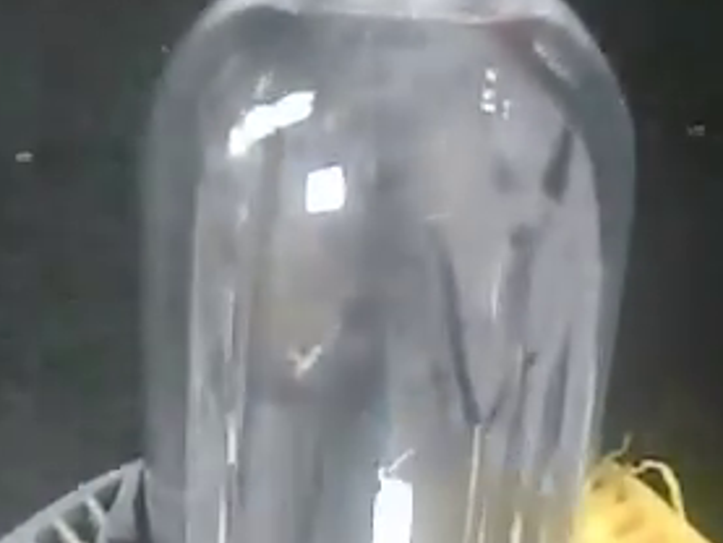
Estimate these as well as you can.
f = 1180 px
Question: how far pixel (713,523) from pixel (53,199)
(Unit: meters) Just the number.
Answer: 0.143

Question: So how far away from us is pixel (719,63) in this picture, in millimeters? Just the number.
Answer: 198

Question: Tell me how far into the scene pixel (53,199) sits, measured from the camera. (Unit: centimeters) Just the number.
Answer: 20.3

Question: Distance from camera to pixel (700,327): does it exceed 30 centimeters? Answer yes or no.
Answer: no

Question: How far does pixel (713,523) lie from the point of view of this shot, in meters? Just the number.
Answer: 0.239

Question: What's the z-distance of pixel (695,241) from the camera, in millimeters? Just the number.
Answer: 212

